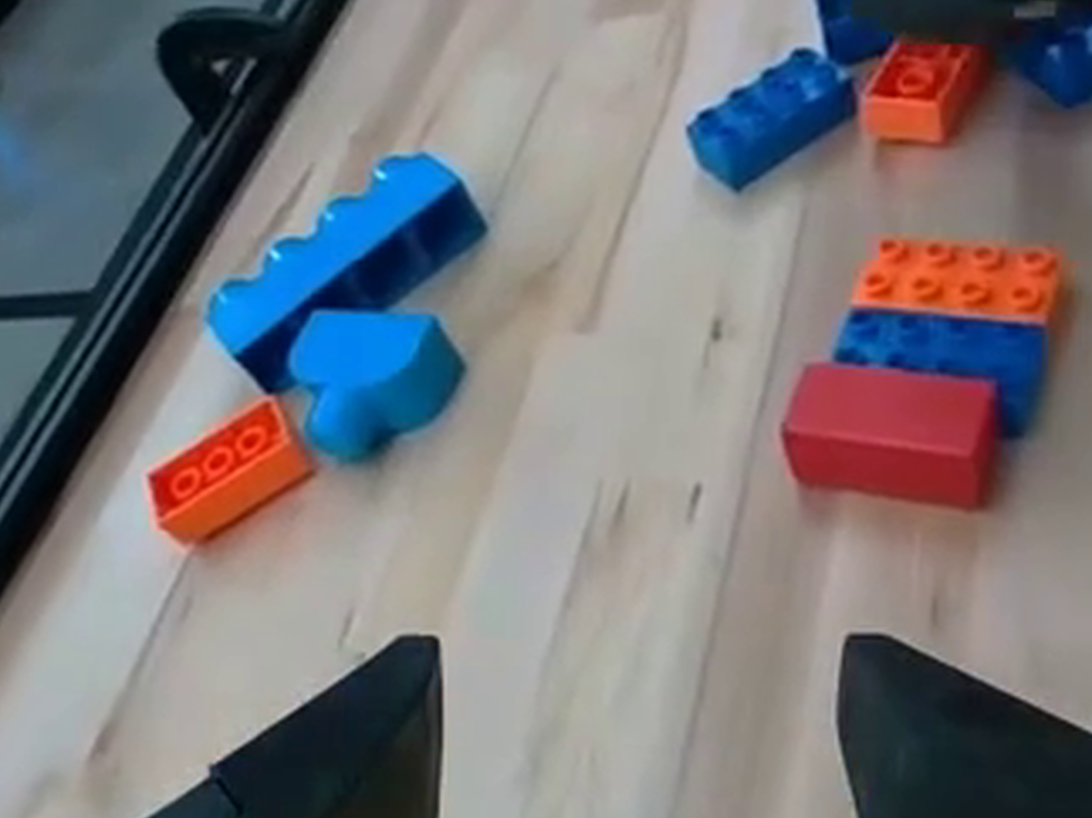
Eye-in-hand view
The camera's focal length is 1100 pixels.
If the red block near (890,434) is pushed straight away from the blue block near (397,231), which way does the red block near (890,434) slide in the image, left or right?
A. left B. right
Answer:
B. right
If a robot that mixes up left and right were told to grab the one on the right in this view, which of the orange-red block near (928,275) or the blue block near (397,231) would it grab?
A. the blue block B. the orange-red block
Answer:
A. the blue block
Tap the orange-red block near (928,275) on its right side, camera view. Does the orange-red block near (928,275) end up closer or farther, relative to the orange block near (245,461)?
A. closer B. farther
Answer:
A. closer
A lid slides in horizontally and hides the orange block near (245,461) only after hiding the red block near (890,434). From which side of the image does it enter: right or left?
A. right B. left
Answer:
A. right
